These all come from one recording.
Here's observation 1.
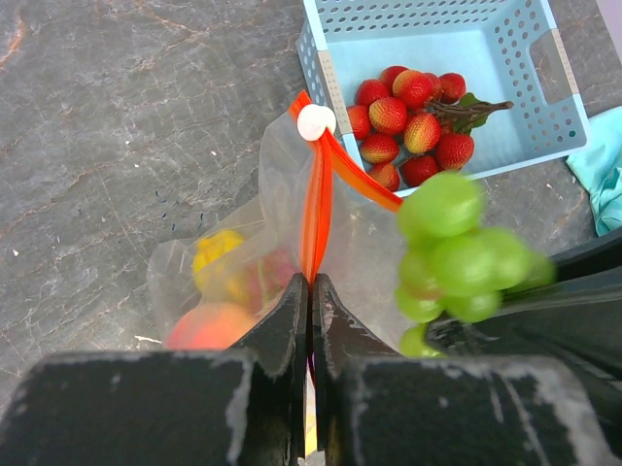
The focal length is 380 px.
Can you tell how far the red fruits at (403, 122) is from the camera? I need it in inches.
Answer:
15.0in
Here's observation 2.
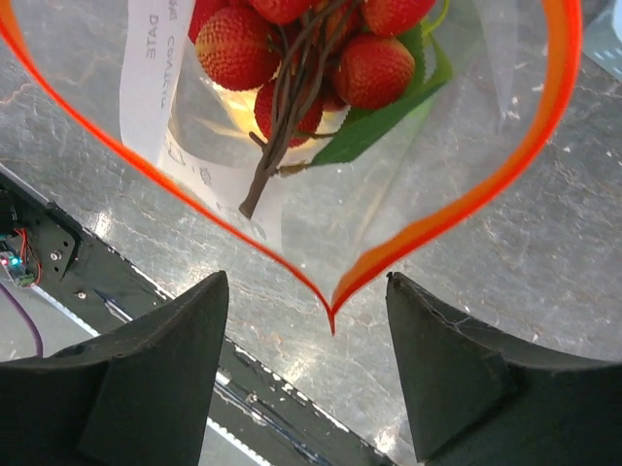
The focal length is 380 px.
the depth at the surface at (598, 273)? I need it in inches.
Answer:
11.3in
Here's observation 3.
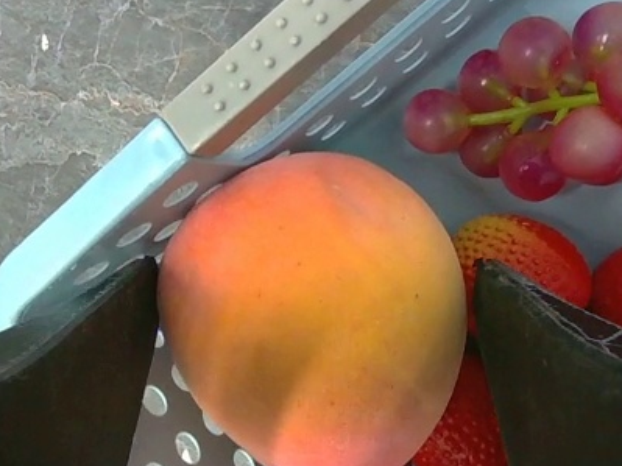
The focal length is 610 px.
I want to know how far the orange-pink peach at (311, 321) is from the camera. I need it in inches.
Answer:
4.4in
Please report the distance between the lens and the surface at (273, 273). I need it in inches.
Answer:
4.4in
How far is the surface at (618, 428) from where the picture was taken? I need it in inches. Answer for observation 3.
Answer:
3.0in
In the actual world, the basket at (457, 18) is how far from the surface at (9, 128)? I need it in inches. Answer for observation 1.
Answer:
19.3in
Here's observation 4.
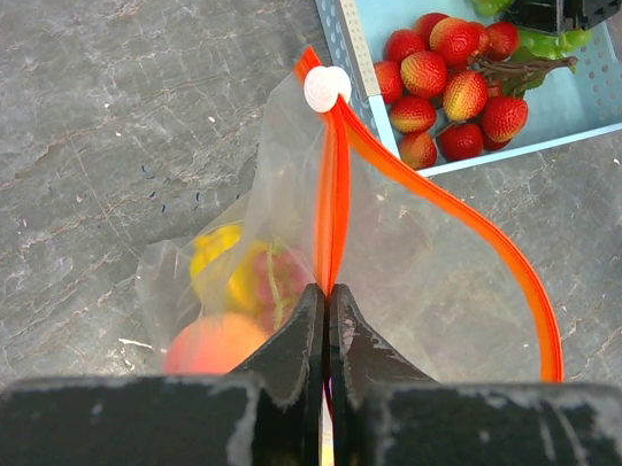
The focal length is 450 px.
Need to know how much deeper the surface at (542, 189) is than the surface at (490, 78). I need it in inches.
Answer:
3.0in
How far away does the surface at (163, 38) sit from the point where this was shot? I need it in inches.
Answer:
14.7in
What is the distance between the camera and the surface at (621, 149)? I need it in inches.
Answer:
18.8in
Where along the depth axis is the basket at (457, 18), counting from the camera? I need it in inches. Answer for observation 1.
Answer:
18.1in
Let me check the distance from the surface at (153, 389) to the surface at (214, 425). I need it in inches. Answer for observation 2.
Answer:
16.9in
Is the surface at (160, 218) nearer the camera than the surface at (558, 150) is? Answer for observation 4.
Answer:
Yes
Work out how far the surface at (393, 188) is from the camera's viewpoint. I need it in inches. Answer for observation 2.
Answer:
12.1in
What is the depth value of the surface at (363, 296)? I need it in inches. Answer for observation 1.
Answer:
15.8in
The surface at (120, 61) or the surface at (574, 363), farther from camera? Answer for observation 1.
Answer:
The surface at (120, 61)
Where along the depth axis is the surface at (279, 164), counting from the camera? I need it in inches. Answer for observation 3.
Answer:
4.8in
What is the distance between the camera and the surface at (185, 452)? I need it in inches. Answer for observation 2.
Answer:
3.9in
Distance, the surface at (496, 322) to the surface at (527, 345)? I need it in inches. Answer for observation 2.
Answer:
10.7in
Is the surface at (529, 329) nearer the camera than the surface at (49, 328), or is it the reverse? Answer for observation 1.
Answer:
The surface at (529, 329)
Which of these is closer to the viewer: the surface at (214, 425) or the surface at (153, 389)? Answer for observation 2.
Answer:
The surface at (153, 389)
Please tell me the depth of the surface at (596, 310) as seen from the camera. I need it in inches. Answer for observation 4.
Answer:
17.5in
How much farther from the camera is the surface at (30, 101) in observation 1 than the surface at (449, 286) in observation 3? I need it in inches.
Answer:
8.6in
